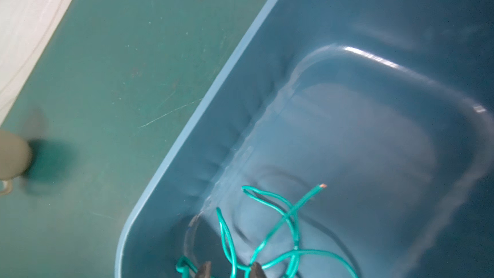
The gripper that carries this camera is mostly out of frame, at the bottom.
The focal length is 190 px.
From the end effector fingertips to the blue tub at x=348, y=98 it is 138 mm.
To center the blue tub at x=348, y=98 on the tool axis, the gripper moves 88 mm right and 64 mm up.
